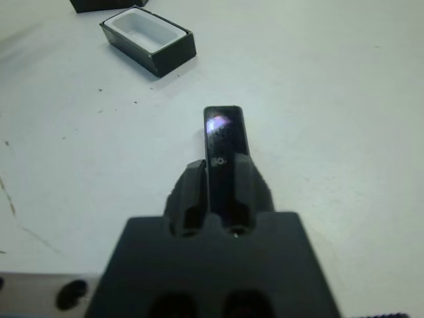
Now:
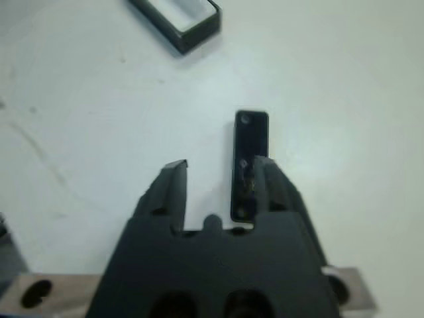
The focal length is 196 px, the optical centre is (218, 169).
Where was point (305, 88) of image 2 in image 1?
[290, 88]
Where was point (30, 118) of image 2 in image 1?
[2, 153]
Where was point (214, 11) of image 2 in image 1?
[186, 34]
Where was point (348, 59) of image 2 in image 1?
[331, 57]
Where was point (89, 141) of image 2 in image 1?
[53, 167]
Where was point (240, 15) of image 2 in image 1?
[214, 41]
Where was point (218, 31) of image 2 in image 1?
[193, 55]
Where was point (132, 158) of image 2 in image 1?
[97, 178]
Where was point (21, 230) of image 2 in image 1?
out of view
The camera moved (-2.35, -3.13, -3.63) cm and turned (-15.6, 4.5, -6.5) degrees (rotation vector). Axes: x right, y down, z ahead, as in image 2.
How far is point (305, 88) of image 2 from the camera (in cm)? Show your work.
In image 1: (290, 88)
Lens distortion: small
With the camera's turn undone = (290, 88) rotated by (15.6, -4.5, 6.5) degrees = (296, 29)
Shift in y = 29 − 88 = -59 px
Pixels from centre = 29 − 169 = -140 px
Depth = (focal length × move down − pixels from centre × move ahead) / shift = (196 × (-3.13) − (-140) × (-3.63)) / (-59) = (-613.48 − 508.2) / (-59) = -1121.68 / (-59) = 19.0 cm
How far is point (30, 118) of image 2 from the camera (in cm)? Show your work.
In image 1: (2, 153)
Lens distortion: too large to triangulate
Depth ≈ 17.1 cm
